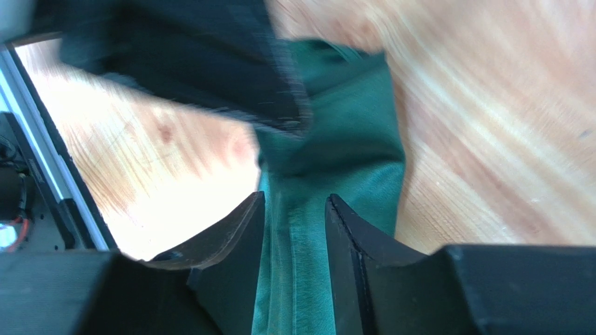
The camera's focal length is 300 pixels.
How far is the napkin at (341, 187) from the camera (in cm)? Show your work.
Actual size ≈ 9.2 cm
Edges: (260, 186), (401, 189)
Apparent size = √((401 − 260)² + (189 − 186)²) = 141 px
Depth = focal length × actual size ÷ apparent size = 300 × 9.2 ÷ 141 = 19.6 cm
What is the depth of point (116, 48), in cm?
8.6
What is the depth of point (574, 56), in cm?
14.2
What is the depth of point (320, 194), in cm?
19.4
